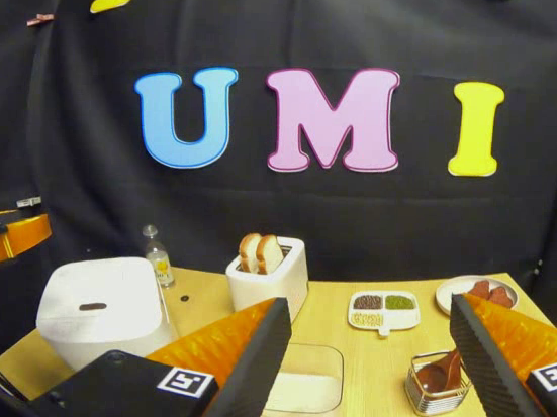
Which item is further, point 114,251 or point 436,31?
point 114,251

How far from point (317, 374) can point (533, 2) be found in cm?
133.1

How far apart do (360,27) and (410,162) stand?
0.449 m

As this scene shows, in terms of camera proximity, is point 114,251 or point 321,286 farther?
point 114,251

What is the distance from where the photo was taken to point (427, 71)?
0.741 meters

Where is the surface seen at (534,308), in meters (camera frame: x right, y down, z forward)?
(0.539, 0.291, 0.535)

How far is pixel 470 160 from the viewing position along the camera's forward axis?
2.593 feet

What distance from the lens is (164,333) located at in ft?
1.437

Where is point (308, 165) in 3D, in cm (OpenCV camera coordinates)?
(8.1, -13.2, 87.0)

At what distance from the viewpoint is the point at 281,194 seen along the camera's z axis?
911mm

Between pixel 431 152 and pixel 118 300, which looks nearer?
pixel 118 300

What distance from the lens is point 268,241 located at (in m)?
0.666

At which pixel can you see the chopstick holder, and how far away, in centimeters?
[437,391], 35.6 centimeters

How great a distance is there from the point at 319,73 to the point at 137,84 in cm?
55.5

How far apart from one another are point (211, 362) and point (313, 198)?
0.810 meters

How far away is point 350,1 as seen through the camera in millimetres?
711

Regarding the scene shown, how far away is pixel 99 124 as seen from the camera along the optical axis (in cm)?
90.3

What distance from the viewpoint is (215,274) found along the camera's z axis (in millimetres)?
928
